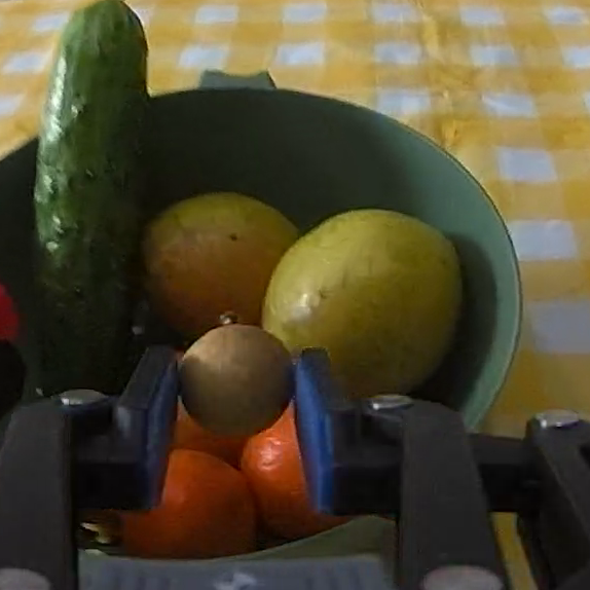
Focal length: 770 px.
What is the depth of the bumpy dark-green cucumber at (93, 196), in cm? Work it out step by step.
Actual size ≈ 3.7 cm
Opposite edges: (35, 194), (140, 199)
Size in the image = √((140 - 35)² + (199 - 194)²) = 105 px
Depth = focal length · actual size / size in the image = 770 · 3.7 / 105 = 27.1 cm
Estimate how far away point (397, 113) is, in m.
0.419
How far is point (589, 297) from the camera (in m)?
0.301
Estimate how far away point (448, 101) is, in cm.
42.4
